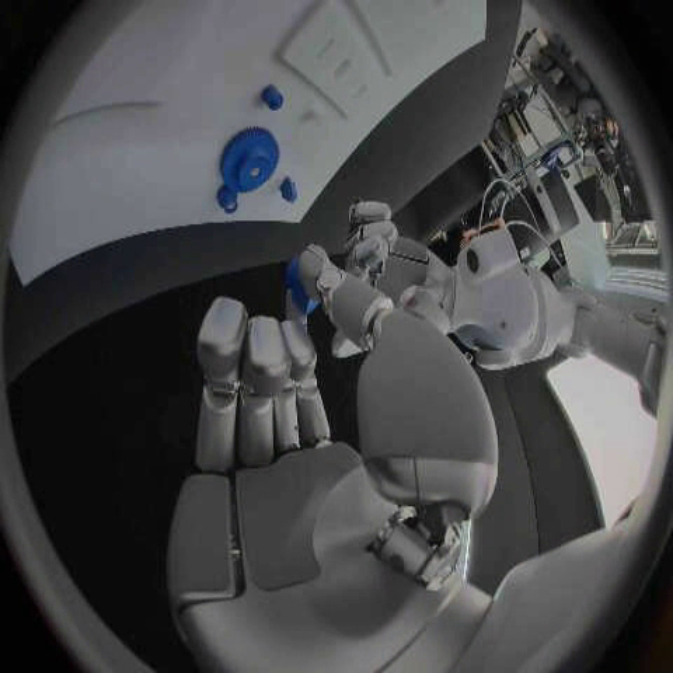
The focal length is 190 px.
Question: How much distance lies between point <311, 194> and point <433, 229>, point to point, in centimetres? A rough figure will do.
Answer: Approx. 134 centimeters.

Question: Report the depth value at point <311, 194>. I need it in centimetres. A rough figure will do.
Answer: Approx. 27 centimeters.

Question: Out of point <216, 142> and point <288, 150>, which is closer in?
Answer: Point <216, 142>.

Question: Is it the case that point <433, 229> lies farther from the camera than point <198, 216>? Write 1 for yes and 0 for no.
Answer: 1

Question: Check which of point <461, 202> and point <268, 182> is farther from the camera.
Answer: Point <461, 202>.

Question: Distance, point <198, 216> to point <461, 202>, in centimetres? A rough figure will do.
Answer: Approx. 149 centimeters.

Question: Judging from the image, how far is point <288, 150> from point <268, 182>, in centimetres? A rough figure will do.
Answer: Approx. 4 centimeters.

